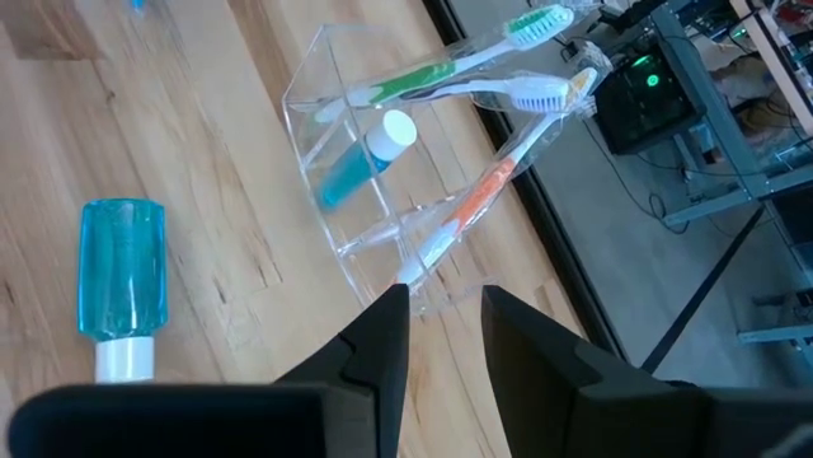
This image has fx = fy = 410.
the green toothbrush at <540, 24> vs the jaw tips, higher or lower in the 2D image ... higher
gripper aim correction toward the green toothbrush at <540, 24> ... right 5.7 centimetres; up 8.0 centimetres
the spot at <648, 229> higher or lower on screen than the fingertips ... higher
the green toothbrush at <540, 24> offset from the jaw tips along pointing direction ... 13.5 centimetres
